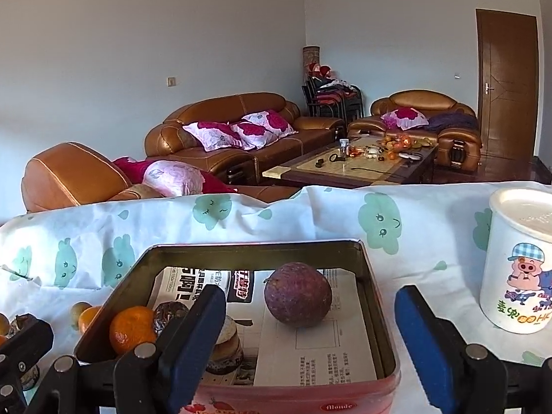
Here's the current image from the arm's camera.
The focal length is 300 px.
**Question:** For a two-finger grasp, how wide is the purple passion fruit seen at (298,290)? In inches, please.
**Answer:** 1.9

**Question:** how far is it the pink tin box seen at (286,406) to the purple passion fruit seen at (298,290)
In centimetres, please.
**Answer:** 8.7

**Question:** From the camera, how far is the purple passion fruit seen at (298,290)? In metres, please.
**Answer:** 0.205

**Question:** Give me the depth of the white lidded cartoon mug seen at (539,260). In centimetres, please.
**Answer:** 15.8

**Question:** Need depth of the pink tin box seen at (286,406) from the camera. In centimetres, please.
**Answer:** 13.0

